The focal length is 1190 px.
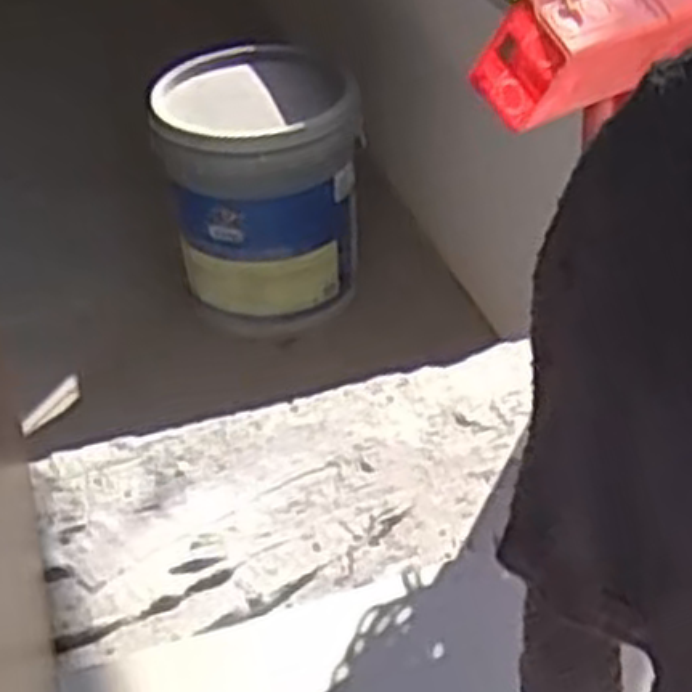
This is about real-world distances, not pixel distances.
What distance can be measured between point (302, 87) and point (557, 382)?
1372mm

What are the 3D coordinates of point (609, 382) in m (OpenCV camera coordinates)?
(0.080, 0.011, 0.367)

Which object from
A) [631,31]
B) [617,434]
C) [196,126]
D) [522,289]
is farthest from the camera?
[522,289]

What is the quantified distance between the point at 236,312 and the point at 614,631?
1427 millimetres

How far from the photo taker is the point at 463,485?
79.2 cm

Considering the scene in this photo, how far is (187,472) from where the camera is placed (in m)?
0.814

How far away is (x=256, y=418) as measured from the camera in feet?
2.785

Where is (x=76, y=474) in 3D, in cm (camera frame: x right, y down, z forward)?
(-18.0, 8.4, 81.6)

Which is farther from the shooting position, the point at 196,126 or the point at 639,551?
the point at 196,126

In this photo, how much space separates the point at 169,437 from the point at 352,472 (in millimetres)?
132

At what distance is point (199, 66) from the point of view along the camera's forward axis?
177.0 centimetres

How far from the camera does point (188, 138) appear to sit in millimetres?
1571

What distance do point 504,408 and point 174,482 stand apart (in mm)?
232

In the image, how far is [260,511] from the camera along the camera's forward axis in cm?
78.6

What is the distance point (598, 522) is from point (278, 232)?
135.9 centimetres

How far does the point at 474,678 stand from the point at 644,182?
389mm

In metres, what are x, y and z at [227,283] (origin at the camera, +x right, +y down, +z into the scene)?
(-0.176, -0.094, 1.766)

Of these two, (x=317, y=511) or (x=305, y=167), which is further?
(x=305, y=167)

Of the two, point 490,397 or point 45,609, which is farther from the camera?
point 490,397

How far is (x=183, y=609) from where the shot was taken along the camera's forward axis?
727mm

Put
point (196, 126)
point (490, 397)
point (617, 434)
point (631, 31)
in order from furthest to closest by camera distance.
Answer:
point (196, 126) > point (490, 397) > point (631, 31) > point (617, 434)

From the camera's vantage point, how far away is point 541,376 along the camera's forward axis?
0.399 metres

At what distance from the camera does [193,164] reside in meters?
1.609
